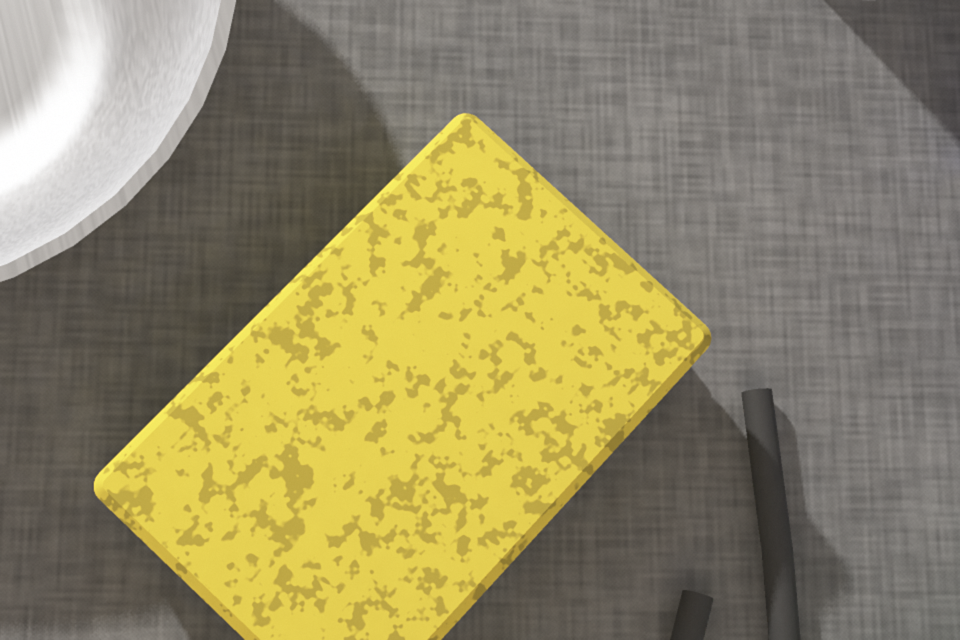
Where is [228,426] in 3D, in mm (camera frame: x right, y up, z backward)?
(-49, -21, -327)

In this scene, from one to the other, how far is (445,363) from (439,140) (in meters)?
0.046

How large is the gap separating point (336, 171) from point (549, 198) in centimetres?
5.5

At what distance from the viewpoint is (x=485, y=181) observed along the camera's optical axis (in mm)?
342

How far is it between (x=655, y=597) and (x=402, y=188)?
10.1 centimetres

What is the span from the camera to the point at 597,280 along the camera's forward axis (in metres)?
0.339

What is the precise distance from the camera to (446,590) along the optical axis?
324 millimetres

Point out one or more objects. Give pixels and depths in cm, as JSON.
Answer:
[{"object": "sponge", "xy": [406, 406], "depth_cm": 33.1}]

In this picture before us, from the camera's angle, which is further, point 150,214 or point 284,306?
point 150,214

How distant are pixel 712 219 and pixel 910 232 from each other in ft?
0.147

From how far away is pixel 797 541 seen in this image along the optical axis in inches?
14.24

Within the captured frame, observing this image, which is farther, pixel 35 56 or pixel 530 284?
pixel 35 56

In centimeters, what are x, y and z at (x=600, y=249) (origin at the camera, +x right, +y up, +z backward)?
(2.4, 1.4, -34.1)

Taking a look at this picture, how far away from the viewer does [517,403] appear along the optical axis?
0.333m

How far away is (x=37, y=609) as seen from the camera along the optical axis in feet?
1.137

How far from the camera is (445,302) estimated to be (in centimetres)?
33.6

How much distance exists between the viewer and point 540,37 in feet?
1.251
